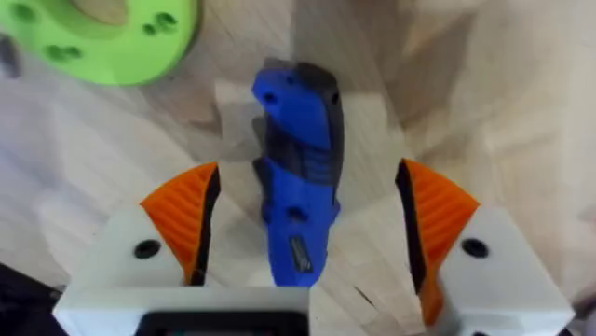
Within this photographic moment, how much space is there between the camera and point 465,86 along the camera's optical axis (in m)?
0.199

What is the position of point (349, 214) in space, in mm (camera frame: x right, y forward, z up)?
(39, 279, -42)

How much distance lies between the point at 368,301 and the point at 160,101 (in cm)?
30.3

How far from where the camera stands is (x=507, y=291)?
12.6 centimetres

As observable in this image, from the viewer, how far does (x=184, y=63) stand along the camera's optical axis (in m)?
0.187

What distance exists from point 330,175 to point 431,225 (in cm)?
6.9

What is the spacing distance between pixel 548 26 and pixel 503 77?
0.031 meters

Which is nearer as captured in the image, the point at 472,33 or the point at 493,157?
the point at 472,33

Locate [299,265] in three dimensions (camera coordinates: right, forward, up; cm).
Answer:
(-0.2, 23.7, -7.1)

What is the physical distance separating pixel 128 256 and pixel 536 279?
165 millimetres

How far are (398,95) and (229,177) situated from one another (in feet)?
0.426

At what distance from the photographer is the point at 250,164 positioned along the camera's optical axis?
0.789 ft

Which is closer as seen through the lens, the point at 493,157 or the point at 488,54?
the point at 488,54

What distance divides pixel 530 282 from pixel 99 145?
25.0 cm

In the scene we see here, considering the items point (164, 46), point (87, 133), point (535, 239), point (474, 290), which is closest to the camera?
point (474, 290)

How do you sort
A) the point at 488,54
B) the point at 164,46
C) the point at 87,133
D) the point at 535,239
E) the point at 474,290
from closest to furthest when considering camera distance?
the point at 474,290 < the point at 164,46 < the point at 488,54 < the point at 87,133 < the point at 535,239

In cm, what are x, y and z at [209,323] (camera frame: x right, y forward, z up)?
(-3.0, 10.9, -5.1)

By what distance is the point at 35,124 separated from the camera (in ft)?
0.706

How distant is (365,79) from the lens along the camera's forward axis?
0.641 feet

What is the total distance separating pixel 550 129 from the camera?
0.729 ft

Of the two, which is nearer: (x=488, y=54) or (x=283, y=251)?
(x=488, y=54)

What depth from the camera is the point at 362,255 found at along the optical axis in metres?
0.320

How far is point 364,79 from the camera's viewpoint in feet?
0.641
